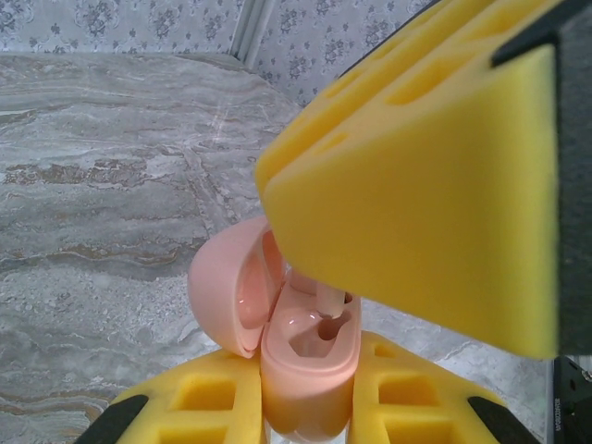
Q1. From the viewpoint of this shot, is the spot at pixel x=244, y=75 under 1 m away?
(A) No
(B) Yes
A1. B

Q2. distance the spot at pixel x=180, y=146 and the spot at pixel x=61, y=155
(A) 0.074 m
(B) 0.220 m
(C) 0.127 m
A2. C

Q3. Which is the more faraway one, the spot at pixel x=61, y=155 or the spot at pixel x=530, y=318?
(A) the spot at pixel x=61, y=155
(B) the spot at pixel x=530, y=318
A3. A

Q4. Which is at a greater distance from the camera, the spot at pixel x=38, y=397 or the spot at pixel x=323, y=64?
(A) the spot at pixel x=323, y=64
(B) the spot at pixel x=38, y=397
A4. A

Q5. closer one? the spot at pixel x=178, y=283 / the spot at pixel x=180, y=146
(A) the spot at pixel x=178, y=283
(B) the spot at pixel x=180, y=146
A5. A

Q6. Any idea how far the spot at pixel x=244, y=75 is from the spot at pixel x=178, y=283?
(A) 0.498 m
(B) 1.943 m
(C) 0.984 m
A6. A

